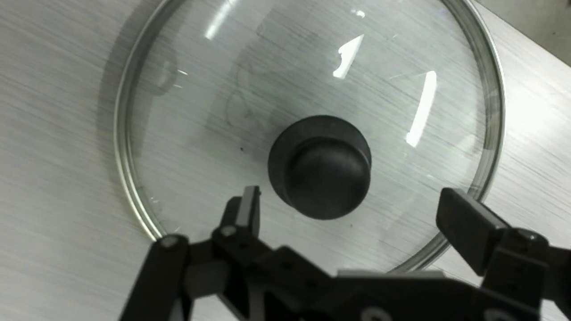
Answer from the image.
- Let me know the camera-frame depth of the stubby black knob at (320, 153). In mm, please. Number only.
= 166
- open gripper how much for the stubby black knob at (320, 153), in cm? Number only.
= 6
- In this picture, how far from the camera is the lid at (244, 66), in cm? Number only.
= 21
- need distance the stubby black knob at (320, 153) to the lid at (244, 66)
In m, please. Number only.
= 0.08
